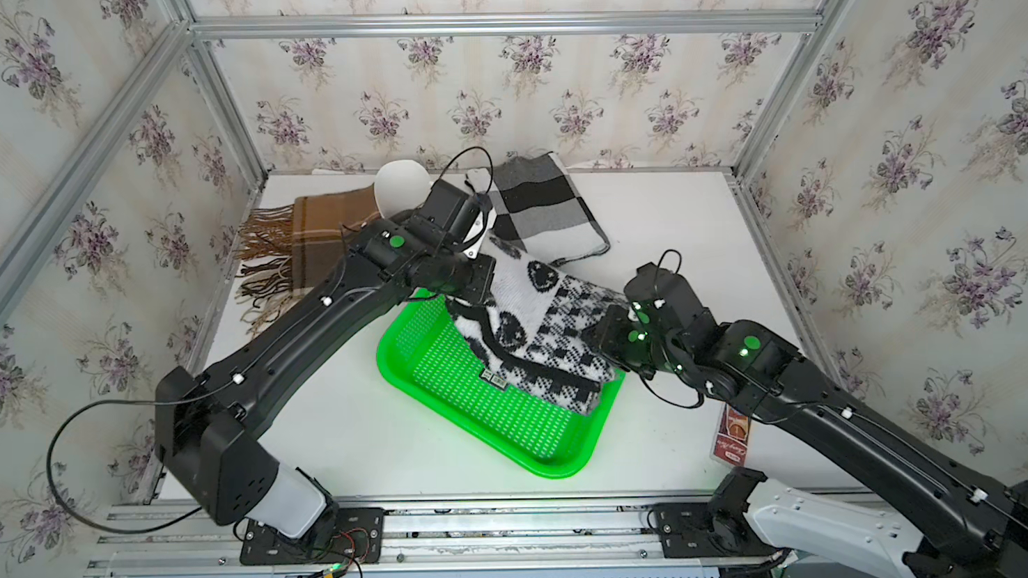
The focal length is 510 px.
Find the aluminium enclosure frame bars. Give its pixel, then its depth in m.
(199, 28), 0.955 m
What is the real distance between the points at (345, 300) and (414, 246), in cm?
9.2
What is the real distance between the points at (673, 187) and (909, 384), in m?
0.581
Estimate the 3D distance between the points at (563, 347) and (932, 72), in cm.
69.9
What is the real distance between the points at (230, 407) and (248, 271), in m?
0.695
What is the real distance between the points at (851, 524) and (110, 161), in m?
1.028
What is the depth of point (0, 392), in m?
0.608
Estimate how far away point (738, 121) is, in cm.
118.8
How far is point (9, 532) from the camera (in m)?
0.617
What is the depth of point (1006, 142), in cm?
66.9
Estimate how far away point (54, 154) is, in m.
0.695
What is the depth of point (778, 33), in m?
1.013
